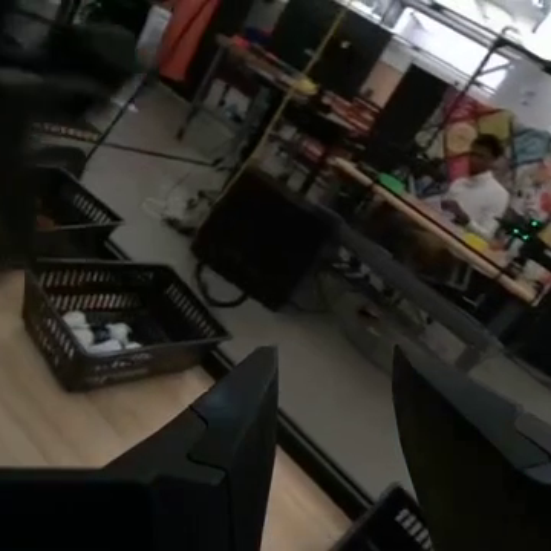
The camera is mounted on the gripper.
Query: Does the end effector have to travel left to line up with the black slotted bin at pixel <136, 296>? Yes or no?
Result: Yes
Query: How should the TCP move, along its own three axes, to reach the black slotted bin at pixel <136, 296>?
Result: Left by 0.161 m, down by 0.137 m and forward by 0.362 m
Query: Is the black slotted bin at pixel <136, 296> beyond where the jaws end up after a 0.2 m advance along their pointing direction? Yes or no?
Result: Yes
